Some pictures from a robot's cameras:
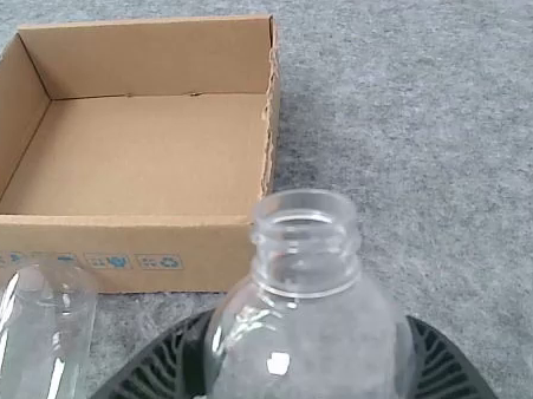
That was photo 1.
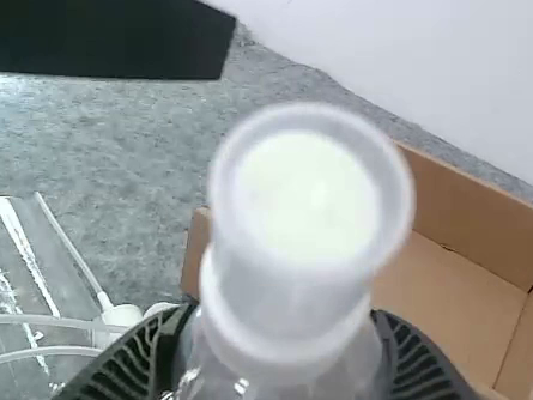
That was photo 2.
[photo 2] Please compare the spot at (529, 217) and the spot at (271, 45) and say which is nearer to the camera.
the spot at (529, 217)
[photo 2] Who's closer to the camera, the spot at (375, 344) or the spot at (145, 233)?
the spot at (375, 344)
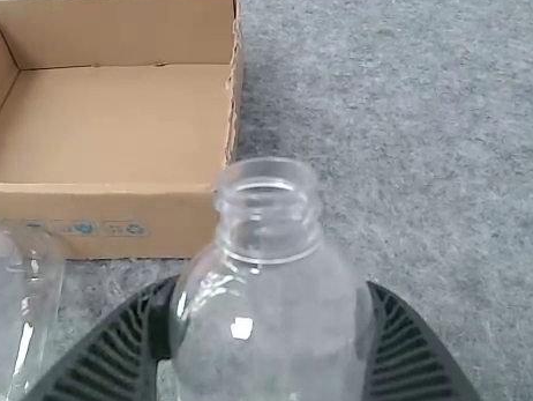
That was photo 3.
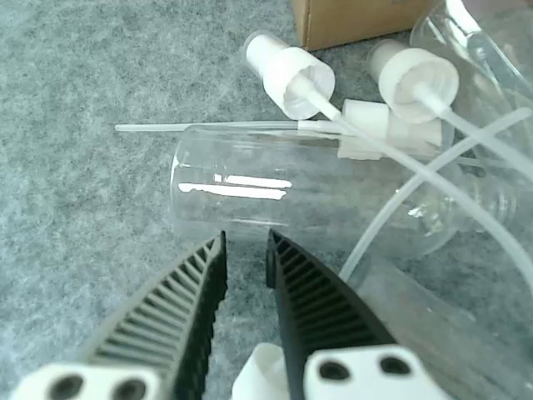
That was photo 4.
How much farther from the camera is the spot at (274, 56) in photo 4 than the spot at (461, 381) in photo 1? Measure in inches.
1.3 inches
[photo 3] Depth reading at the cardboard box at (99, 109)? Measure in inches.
about 14.1 inches
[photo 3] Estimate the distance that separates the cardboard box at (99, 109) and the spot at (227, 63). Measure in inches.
about 3.8 inches
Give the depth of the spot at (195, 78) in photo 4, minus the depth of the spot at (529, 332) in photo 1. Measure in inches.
-3.4 inches
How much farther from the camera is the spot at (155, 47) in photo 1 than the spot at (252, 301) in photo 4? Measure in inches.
9.0 inches
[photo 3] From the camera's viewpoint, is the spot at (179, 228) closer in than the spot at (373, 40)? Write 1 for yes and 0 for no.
1
